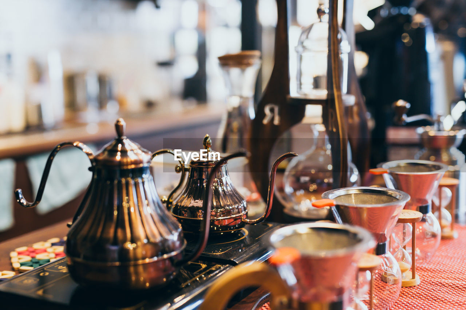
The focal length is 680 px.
1. How much farther from the viewer is the second copper kettle at column 219, row 193 than the copper cone dripper at column 321, row 260? Tell me briefly.
Just about 12.0 inches.
2. Compute the depth of the metal mesh filter cone at column 319, row 240 in camera coordinates. Tell me briefly.
Depth: 29.0 inches.
3. So how far away from us is the copper gooseneck kettle at column 123, row 221 in this picture? Tell me briefly.
Depth: 31.4 inches.
4. So which is further, point column 83, row 228 or point column 337, row 164? Tell me briefly.
Point column 337, row 164 is more distant.
